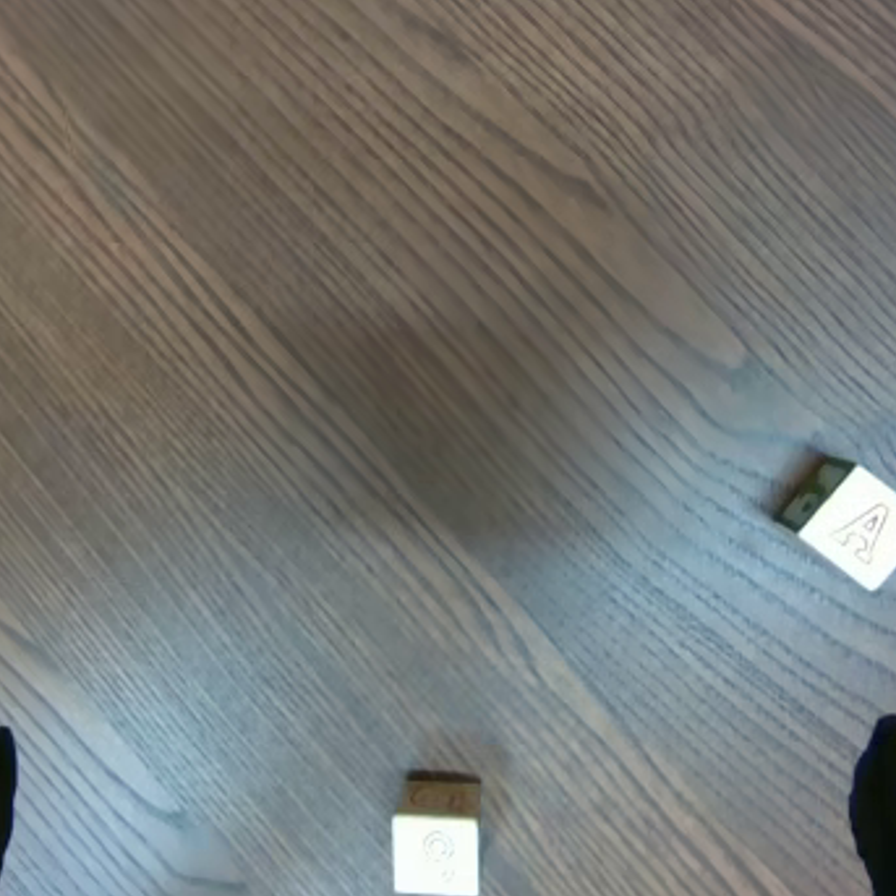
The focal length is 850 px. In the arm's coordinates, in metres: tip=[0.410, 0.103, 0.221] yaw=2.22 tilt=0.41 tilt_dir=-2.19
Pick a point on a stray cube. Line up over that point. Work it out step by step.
Stray cube: pixel (434, 824)
Where the gripper would land: (474, 516)
Offset right in the image ~ -0.011 m
Offset up in the image ~ -0.107 m
Image right, in the arm's axes = (cos(yaw), sin(yaw)) = (cos(2.22), sin(2.22)) = (-0.605, 0.797)
Image up, in the arm's axes = (-sin(yaw), cos(yaw)) = (-0.797, -0.605)
Move = offset right * image right + offset up * image up = -0.011 * (-0.605, 0.797) + (-0.107) * (-0.797, -0.605) = (0.092, 0.056) m
Goal = tip + move = (0.410, 0.103) + (0.092, 0.056) = (0.502, 0.159) m
Distance to move = sqrt(0.092**2 + 0.056**2) = 0.108 m
Already lined up (within 0.02 m)? 0.108 >= 0.02, so no
